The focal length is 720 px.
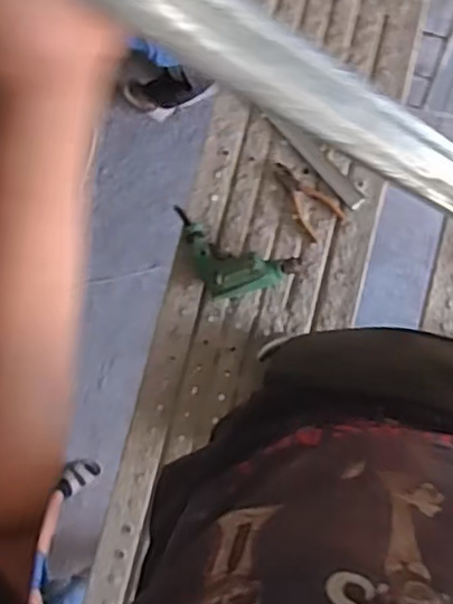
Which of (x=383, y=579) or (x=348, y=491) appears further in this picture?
(x=348, y=491)

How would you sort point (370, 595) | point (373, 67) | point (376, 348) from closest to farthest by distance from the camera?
point (370, 595)
point (376, 348)
point (373, 67)

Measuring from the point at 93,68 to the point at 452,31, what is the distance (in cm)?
175.5

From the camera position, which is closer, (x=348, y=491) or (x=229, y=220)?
(x=348, y=491)

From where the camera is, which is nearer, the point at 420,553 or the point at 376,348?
the point at 420,553

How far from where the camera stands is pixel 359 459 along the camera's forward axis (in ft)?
1.46

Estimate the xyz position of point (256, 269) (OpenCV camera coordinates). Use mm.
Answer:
(62, -69, 1454)

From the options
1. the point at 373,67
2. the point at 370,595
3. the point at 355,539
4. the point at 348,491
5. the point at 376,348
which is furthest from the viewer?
the point at 373,67

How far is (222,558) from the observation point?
0.36 m

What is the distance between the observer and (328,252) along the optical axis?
4.911 feet

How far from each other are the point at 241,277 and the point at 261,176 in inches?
8.67

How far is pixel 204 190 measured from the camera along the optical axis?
154.3cm

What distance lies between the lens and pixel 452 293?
57.90 inches

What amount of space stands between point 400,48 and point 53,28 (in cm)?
139.5

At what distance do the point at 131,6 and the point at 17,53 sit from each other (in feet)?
0.16

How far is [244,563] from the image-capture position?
35.4 cm

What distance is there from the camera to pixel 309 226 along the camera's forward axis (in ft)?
4.89

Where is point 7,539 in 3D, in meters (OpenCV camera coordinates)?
(-0.101, 0.109, 0.370)

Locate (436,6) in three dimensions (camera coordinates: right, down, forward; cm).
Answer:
(57.8, -81.6, 184.9)

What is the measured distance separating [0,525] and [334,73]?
0.26 m

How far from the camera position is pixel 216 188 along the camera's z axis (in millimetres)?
1534

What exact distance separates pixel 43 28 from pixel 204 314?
4.264ft

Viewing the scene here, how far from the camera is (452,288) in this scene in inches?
57.82
